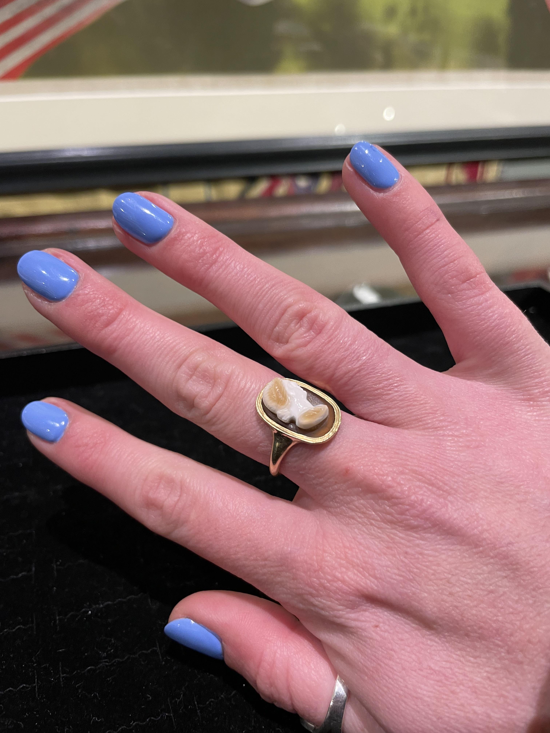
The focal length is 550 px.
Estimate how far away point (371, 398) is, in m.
0.14
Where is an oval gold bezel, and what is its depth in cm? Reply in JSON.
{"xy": [299, 434], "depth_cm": 12.4}
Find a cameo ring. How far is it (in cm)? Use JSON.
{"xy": [296, 416], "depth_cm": 12.4}
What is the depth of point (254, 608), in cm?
13.3
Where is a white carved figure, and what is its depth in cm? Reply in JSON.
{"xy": [293, 404], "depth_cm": 12.5}
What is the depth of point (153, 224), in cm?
13.8
